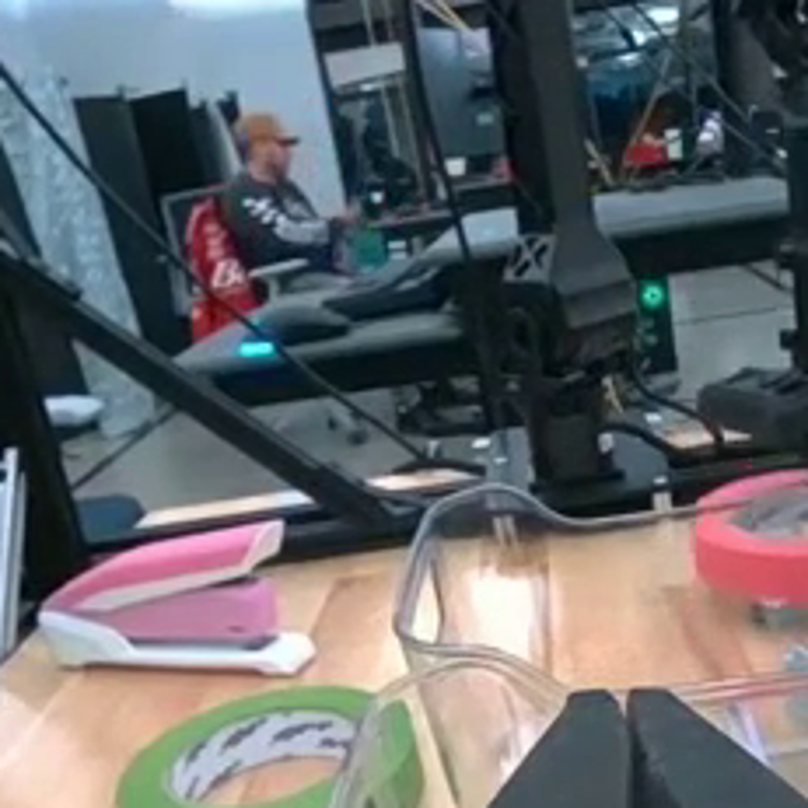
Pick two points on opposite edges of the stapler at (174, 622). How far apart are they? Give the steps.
Real size: about 6.7 cm
Edges: (160, 545), (182, 665)
Size in pixels = sqrt((182 - 160)^2 + (665 - 545)^2) = 122 px
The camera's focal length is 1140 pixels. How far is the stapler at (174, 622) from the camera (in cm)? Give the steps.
Depth = focal length * real size / size in pixels = 1140 * 6.7 / 122 = 62.6 cm
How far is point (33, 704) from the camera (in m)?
0.616
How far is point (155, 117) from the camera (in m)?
4.823
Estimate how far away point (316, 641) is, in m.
0.638
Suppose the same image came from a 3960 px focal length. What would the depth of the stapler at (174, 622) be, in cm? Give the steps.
Depth = focal length * real size / size in pixels = 3960 * 6.7 / 122 = 217.5 cm
